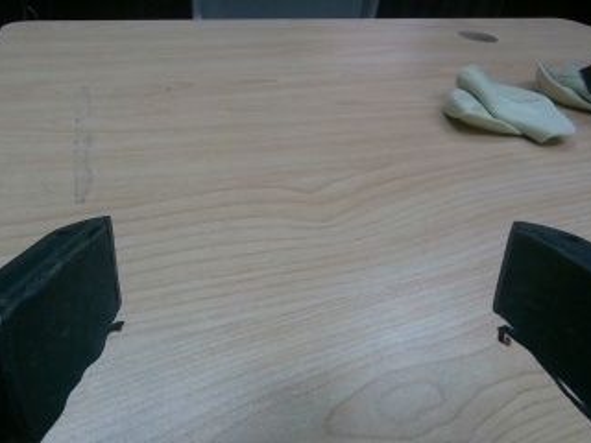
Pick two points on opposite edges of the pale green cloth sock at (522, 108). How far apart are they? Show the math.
True span ≈ 8.9 cm
Edge pixels: (461, 73), (567, 134)
Span in the image = √((567 - 461)² + (134 - 73)²) = 122 px
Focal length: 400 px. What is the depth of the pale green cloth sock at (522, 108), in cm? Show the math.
Depth = focal length × true span / span in the image = 400 × 8.9 / 122 = 29.2 cm
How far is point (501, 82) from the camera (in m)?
0.39
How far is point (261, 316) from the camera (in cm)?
16.0
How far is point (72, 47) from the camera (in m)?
0.39
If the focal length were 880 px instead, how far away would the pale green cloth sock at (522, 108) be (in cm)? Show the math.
Depth = focal length × true span / span in the image = 880 × 8.9 / 122 = 64.2 cm
